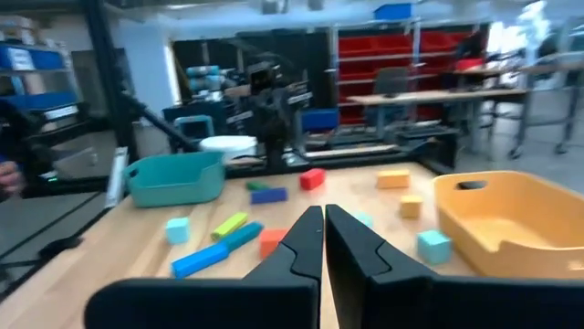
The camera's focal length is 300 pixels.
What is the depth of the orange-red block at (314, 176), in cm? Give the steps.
Physical size ≈ 6.4 cm
Edges: (300, 185), (324, 172)
Apparent size = √((324 - 300)² + (185 - 172)²) = 27 px
Depth = focal length × physical size / apparent size = 300 × 6.4 / 27 = 71.1 cm
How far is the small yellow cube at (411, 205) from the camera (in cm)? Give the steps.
Physical size ≈ 3.8 cm
Edges: (411, 195), (411, 217)
Apparent size = 217 - 195 = 22 px
Depth = focal length × physical size / apparent size = 300 × 3.8 / 22 = 51.8 cm
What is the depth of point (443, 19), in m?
3.63
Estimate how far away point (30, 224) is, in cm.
213.7
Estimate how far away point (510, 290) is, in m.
0.04
